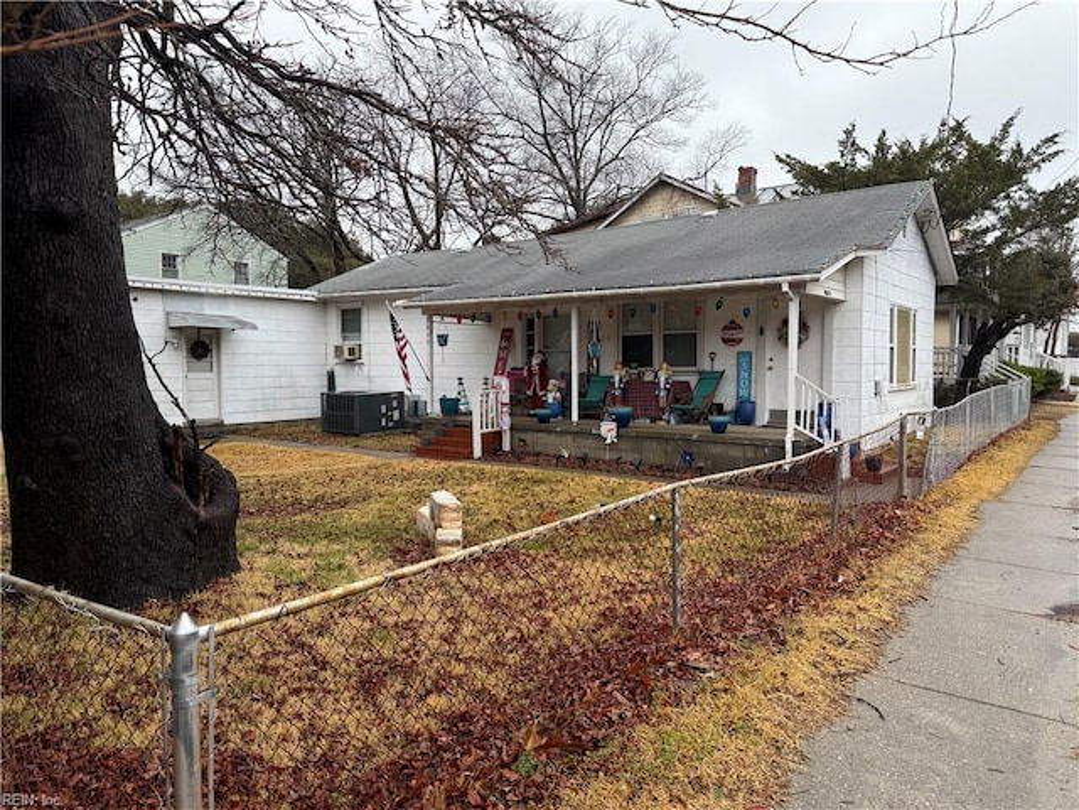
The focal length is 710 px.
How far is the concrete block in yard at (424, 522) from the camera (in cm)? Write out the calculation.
Edge pixels: (421, 505), (428, 540)
Physical span ≈ 31.3 cm
Span in the image = √((428 − 421)² + (540 − 505)²) = 36 px
Depth = focal length × physical span ÷ span in the image = 710 × 31.3 ÷ 36 = 617.3 cm
